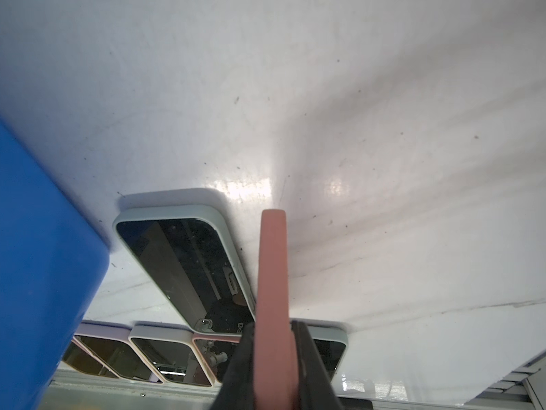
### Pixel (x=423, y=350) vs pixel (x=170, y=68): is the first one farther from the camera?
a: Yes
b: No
a: Yes

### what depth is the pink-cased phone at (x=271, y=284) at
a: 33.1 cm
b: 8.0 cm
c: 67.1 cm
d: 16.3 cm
b: 8.0 cm

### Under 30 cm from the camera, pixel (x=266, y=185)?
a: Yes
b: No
a: Yes

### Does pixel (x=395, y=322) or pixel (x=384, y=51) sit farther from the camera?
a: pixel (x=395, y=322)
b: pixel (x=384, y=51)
a: pixel (x=395, y=322)

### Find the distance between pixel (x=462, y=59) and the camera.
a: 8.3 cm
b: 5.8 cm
a: 8.3 cm

